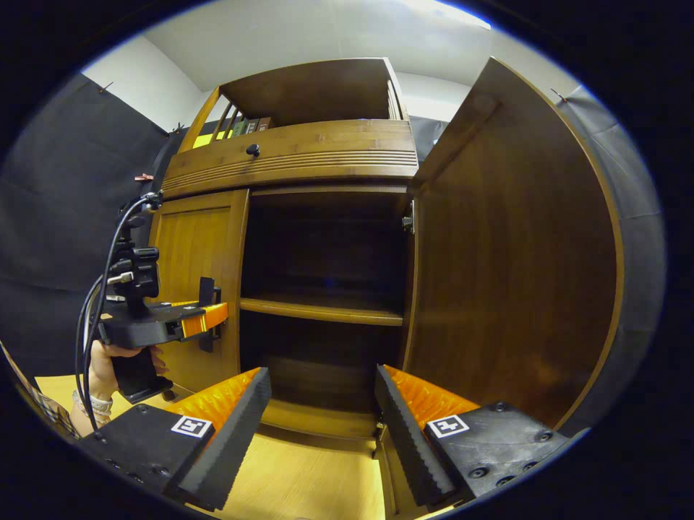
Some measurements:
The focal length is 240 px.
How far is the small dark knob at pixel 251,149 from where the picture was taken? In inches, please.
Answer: Approx. 14.6 in.
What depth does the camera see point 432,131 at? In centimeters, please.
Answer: Approx. 100.6 cm.
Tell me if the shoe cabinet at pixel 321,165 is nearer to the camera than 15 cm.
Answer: Nope.
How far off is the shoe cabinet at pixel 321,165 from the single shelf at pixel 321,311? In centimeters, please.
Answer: Approx. 27.5 cm.
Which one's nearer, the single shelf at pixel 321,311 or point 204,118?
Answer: The single shelf at pixel 321,311.
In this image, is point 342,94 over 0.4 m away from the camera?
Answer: Yep.
